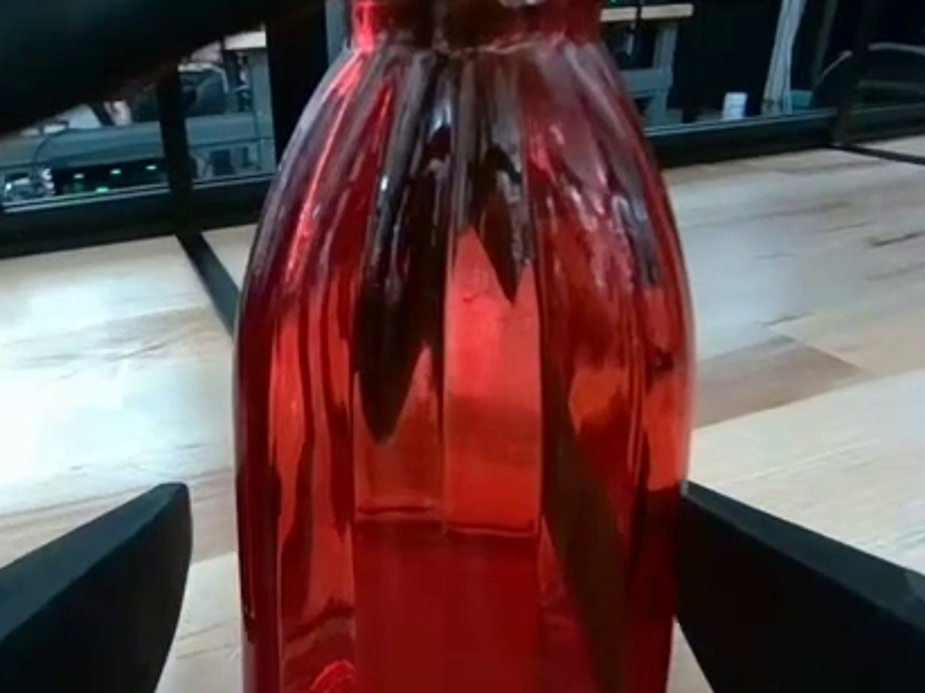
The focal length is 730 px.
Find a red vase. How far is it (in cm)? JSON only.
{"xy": [462, 343], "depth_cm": 7.4}
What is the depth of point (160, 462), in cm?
16.6
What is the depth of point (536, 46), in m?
0.072
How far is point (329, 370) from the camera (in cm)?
7.8
